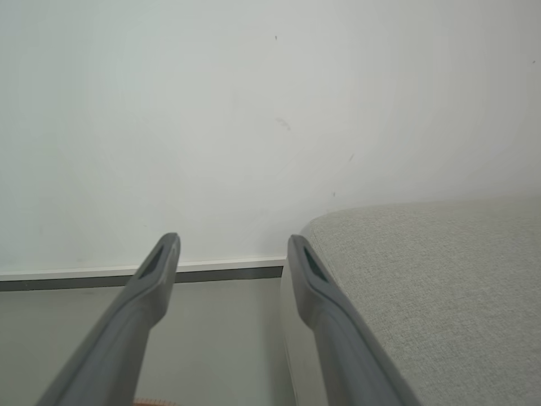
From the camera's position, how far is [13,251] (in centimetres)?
64.3

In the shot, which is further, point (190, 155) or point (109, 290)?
point (109, 290)

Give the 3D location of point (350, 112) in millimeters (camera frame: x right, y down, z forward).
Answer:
(163, -186, 610)

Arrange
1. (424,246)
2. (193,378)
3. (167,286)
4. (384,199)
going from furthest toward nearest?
(384,199) → (193,378) → (424,246) → (167,286)

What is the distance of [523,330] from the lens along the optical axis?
0.23 metres

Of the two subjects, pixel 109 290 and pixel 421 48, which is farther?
pixel 109 290

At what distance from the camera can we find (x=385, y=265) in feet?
1.07

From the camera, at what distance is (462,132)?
65.6 centimetres

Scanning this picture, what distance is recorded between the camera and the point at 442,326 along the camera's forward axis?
0.25 m

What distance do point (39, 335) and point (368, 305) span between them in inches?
29.70

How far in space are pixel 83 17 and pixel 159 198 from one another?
0.37 m

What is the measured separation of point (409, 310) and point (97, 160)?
0.63 meters

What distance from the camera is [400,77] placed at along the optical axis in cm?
59.1

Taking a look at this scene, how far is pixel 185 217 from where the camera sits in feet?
2.20

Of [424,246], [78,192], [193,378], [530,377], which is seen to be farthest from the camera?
[78,192]

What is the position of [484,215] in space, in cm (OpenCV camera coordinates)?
(28.0, 1.7, 38.8)

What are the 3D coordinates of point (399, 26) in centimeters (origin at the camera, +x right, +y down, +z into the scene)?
(23.4, -32.1, 54.9)

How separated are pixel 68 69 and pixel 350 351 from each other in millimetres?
662

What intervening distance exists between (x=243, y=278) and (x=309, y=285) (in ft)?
2.35

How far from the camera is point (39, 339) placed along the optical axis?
0.57 metres

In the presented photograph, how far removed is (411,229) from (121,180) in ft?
1.90

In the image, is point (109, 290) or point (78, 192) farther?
point (109, 290)

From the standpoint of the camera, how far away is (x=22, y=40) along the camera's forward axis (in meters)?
0.47
